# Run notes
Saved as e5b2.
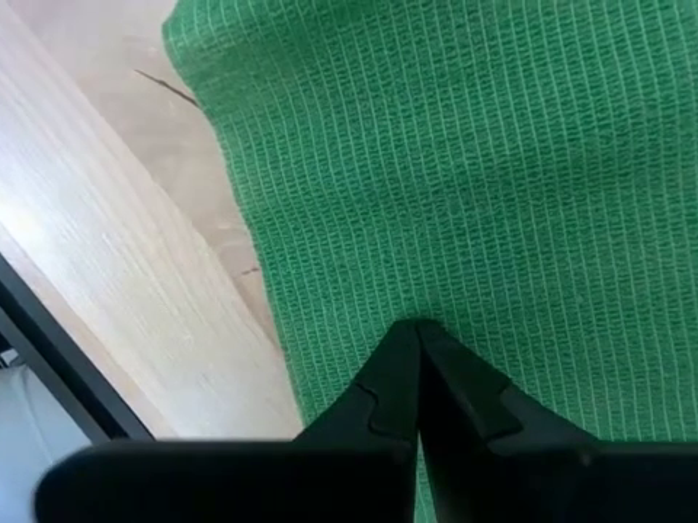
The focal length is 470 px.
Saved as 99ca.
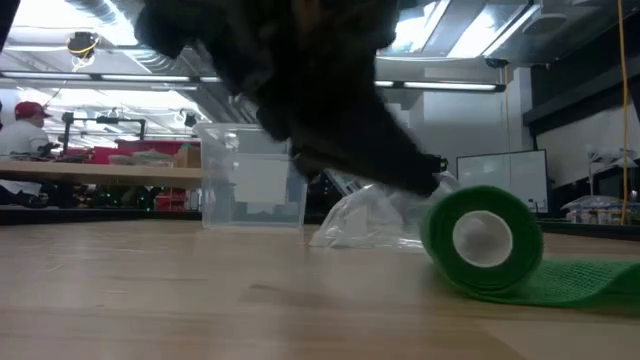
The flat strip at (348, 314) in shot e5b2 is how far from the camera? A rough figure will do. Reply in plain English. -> I'd estimate 0.11 meters.
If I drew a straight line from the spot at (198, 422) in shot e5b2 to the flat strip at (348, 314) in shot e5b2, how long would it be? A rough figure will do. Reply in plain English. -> My estimate is 0.05 meters.
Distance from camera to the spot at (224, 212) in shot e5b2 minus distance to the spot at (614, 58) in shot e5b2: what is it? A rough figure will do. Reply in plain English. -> About 0.03 meters further away.
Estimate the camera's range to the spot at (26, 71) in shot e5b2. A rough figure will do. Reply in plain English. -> I'd estimate 0.12 meters.
